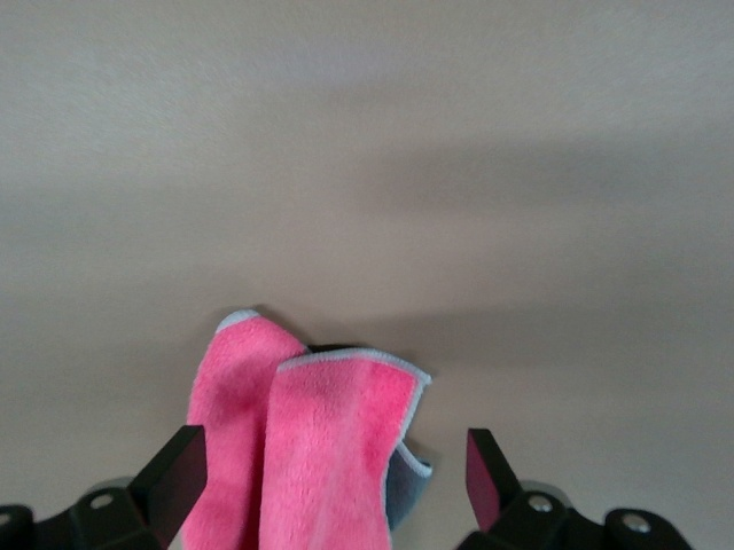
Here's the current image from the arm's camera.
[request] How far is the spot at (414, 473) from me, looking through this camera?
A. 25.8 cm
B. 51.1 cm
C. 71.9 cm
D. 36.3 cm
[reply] A
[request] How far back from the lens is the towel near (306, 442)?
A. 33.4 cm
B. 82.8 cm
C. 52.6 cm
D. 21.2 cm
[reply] D
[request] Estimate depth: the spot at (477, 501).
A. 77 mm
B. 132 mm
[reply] B
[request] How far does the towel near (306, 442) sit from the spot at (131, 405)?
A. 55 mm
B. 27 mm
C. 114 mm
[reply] C
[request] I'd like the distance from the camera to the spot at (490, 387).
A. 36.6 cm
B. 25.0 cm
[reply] B
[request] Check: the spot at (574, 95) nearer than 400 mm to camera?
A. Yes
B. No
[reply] A
